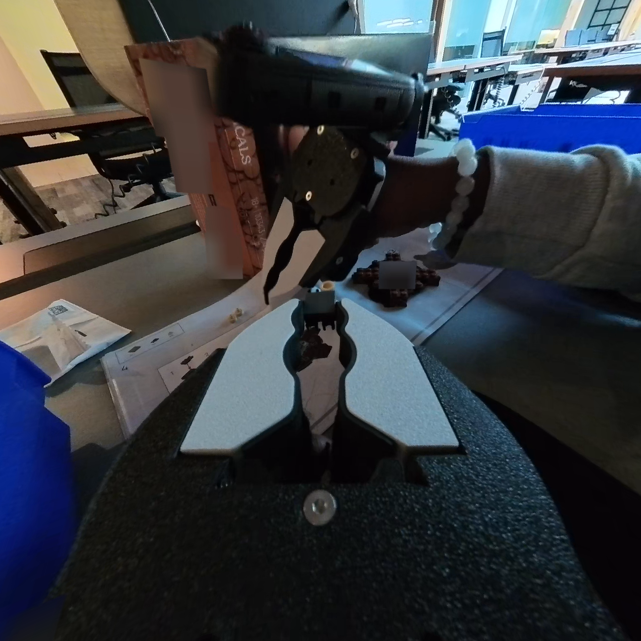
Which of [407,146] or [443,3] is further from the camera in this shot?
[443,3]

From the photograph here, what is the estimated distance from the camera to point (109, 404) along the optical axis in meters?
0.196

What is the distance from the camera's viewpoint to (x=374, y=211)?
0.191 metres

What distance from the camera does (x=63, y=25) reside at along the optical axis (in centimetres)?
256.7

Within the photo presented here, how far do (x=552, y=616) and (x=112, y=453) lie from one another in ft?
0.706

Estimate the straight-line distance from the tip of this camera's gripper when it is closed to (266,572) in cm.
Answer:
11.3

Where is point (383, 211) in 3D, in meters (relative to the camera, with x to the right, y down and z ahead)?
(0.045, -0.077, 0.191)

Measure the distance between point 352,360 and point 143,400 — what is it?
0.596 ft

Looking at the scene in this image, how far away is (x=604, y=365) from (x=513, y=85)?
4.918 meters

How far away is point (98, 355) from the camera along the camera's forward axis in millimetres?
233

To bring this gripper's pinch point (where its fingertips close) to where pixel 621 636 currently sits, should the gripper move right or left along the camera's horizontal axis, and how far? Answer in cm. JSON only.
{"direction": "right", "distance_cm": 4.4}

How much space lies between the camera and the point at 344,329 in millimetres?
104

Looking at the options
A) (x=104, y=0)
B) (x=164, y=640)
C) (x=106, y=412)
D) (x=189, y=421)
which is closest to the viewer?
(x=164, y=640)

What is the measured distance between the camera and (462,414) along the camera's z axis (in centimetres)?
7.1

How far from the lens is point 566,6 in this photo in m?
4.183

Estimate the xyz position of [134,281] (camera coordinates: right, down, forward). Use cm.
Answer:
(-22.0, -4.6, 31.7)

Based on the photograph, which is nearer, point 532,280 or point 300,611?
point 300,611

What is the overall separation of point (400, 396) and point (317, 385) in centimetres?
12.5

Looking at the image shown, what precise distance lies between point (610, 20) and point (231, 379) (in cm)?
748.0

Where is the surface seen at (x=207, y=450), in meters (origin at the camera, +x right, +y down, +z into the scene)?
(-0.027, 0.031, 0.064)

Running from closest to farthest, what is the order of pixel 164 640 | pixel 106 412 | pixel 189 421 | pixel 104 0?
pixel 164 640 < pixel 189 421 < pixel 106 412 < pixel 104 0

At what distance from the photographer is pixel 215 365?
0.287ft

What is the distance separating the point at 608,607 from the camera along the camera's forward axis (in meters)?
0.100

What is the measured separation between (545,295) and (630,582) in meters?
0.218

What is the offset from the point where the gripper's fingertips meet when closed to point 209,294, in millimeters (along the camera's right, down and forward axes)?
(-120, -19, 144)

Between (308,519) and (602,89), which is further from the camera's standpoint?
(602,89)

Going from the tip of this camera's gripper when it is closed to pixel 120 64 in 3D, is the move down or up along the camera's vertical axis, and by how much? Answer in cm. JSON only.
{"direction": "up", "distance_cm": 21.7}
